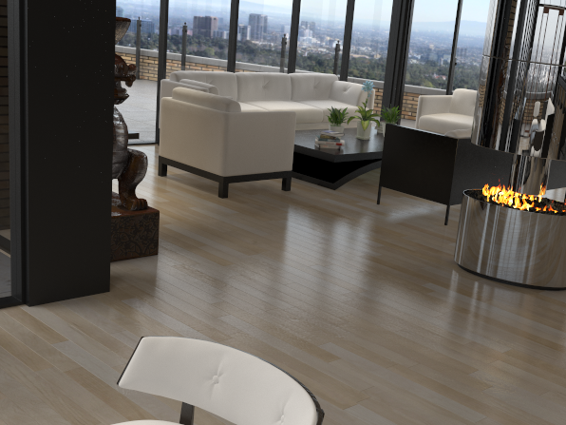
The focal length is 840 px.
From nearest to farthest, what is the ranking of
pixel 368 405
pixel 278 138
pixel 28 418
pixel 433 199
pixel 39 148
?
pixel 28 418, pixel 368 405, pixel 39 148, pixel 433 199, pixel 278 138

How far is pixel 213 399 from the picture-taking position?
8.40 ft

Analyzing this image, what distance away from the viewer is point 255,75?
33.2ft

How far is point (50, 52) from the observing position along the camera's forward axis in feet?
14.3

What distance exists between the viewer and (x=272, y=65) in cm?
1071

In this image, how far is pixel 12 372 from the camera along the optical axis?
12.5 feet

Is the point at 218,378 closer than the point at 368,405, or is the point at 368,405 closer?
the point at 218,378

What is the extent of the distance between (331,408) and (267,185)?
4.55 meters

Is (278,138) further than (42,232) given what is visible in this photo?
Yes

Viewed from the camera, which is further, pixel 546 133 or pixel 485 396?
pixel 546 133

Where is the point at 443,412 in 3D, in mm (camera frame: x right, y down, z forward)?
(727, 901, 3713)

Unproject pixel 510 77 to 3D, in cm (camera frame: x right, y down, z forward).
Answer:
(148, -87, 539)

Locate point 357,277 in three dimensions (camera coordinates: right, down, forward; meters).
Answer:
(0.50, 0.43, 5.54)

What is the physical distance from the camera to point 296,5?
10.7 m

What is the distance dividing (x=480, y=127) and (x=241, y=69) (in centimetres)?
523

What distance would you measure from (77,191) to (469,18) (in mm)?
8391

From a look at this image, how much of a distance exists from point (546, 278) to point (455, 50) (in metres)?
6.94

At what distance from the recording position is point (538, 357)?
4.42 metres

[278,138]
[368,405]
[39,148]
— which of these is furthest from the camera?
[278,138]

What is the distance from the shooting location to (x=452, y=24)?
11816mm

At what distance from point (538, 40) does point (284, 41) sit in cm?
583

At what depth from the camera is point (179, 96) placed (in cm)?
782

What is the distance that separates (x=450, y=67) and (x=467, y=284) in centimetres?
691
